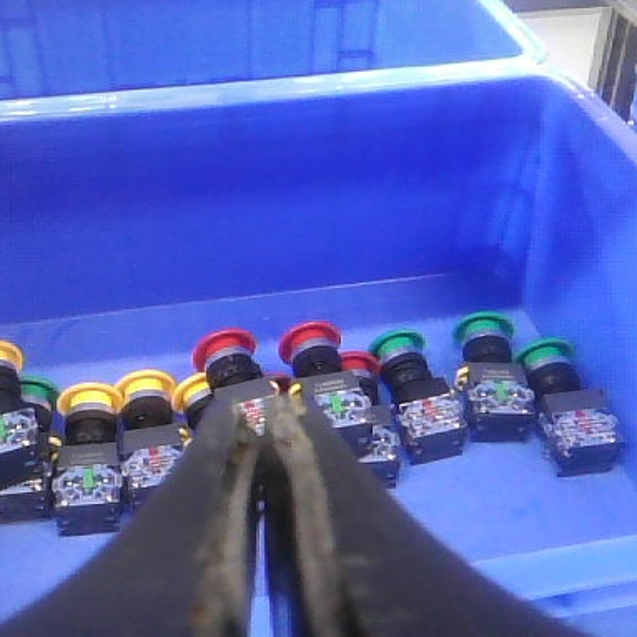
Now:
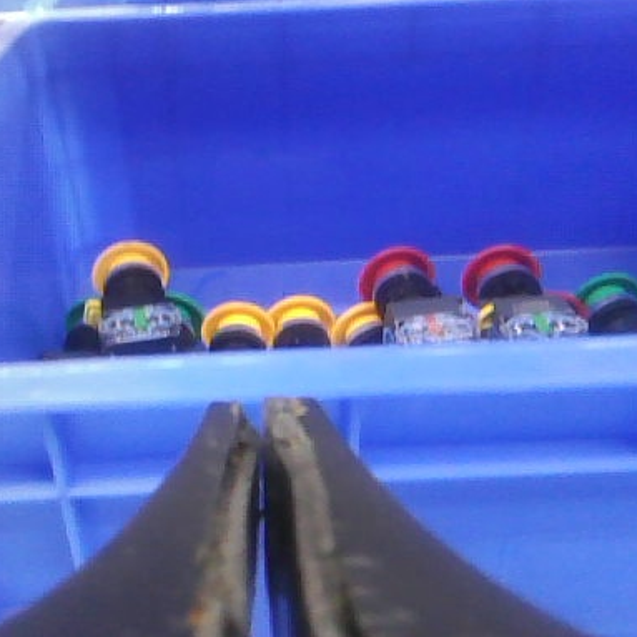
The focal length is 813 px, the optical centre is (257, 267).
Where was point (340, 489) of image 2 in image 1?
on the gripper
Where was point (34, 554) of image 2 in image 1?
out of view
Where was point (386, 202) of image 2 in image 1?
[218, 256]
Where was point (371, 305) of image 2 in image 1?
[204, 376]
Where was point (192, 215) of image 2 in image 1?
[41, 278]
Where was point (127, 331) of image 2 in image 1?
out of view
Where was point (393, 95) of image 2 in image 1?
[217, 174]
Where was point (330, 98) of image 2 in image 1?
[160, 180]
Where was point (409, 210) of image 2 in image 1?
[239, 261]
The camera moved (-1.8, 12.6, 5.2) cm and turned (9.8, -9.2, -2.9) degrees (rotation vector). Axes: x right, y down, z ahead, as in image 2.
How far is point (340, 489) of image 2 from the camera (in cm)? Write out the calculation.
Match in image 1: it moves with the camera, so can't triangulate
Estimated depth: about 8.8 cm
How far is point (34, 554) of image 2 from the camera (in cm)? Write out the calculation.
Match in image 1: out of view, so can't triangulate
Estimated depth: about 19.8 cm
